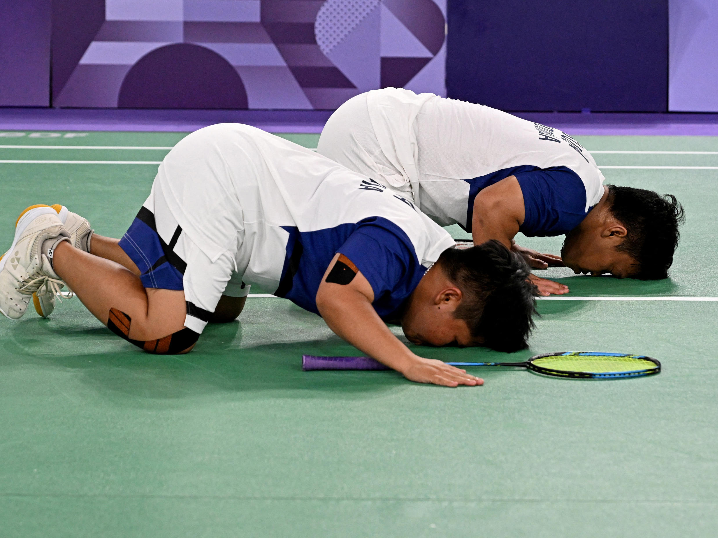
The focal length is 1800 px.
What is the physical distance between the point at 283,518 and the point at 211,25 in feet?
52.2

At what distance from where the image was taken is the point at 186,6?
19824mm

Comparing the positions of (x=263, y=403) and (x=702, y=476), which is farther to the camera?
(x=263, y=403)

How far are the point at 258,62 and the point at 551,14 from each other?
333cm

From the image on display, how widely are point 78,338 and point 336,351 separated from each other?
3.48 ft

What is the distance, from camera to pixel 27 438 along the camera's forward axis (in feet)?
17.4

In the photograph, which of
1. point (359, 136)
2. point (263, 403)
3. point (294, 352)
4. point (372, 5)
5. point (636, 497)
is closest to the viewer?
point (636, 497)

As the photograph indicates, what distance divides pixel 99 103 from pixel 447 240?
14125 mm

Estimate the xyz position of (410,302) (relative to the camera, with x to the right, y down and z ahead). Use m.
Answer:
(0.19, 0.12, 6.63)

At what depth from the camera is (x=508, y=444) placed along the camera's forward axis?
527cm

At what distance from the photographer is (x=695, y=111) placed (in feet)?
67.8

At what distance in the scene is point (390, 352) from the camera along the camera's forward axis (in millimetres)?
6008

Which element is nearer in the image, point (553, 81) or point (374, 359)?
point (374, 359)

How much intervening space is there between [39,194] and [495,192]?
5.07m

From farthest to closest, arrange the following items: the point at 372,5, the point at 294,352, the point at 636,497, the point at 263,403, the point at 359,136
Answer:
the point at 372,5 → the point at 359,136 → the point at 294,352 → the point at 263,403 → the point at 636,497

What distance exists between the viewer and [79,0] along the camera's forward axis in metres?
19.5

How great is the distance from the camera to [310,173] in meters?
6.94

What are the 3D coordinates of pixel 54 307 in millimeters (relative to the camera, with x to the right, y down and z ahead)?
(-1360, 173, 8044)

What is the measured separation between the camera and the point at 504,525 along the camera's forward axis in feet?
14.4

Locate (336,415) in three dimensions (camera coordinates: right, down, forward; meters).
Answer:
(-0.07, 0.46, 5.68)

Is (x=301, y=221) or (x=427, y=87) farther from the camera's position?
(x=427, y=87)

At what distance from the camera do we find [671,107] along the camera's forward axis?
20.7 m

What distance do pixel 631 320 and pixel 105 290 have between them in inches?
91.9
